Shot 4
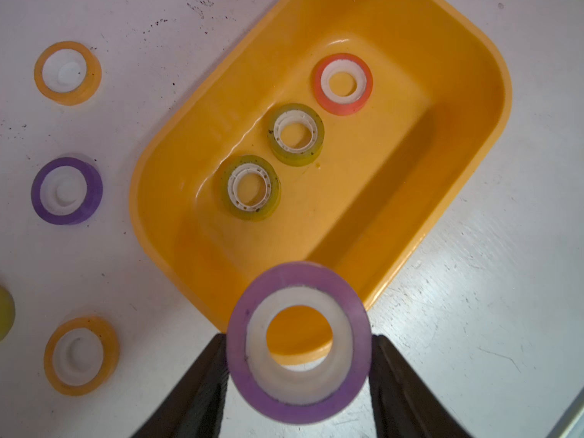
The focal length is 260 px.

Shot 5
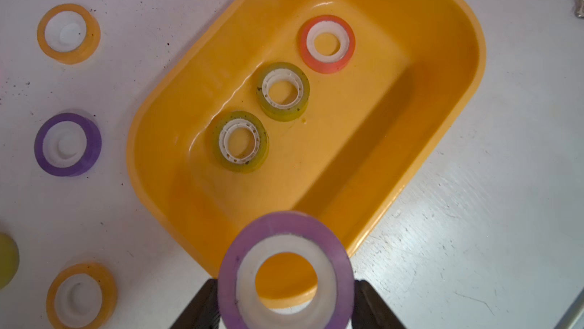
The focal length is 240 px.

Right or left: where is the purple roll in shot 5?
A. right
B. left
B
